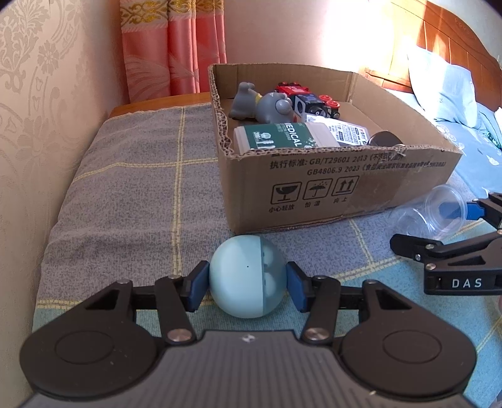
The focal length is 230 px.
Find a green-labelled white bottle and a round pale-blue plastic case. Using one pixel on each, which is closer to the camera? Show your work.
Green-labelled white bottle: at (279, 138), depth ≈ 17.8 cm
Round pale-blue plastic case: at (246, 276), depth ≈ 12.9 cm
Depths: 12.9 < 17.8
Closer: round pale-blue plastic case
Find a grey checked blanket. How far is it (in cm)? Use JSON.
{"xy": [132, 188], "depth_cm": 20.8}
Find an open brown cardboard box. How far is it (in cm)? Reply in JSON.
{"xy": [314, 195], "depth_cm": 16.4}
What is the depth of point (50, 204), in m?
0.19
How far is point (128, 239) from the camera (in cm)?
16.8
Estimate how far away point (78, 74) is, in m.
0.23
